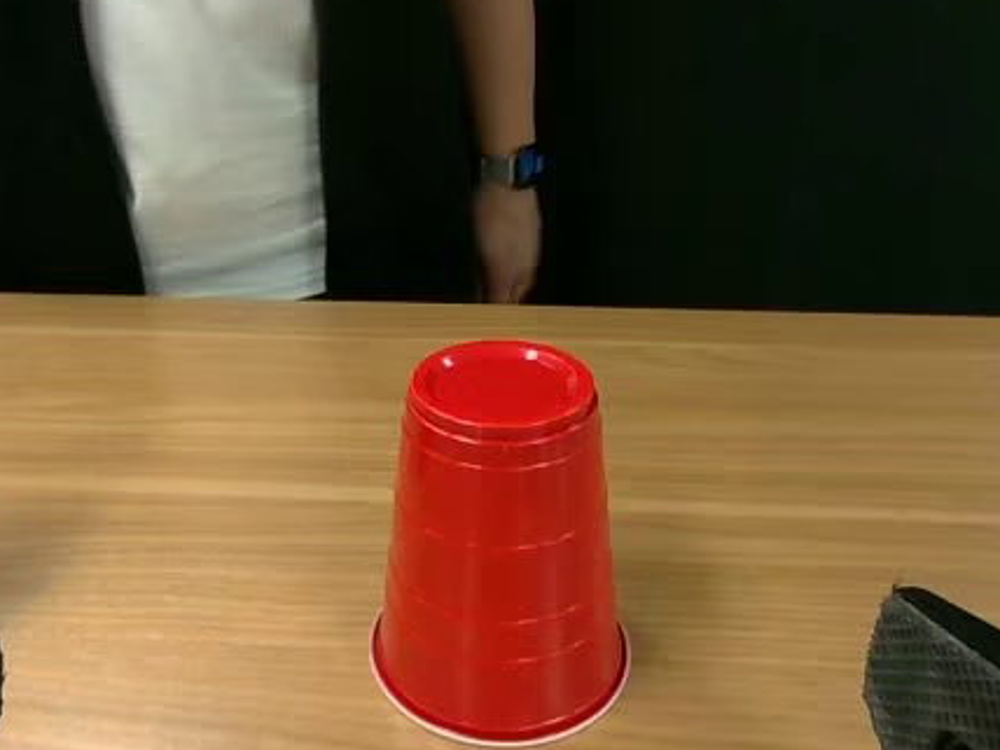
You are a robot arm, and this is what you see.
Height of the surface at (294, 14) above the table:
0.20 m
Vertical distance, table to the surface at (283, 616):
0.00 m
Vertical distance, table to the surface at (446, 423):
0.11 m
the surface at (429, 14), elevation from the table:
0.19 m
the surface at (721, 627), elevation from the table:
0.00 m
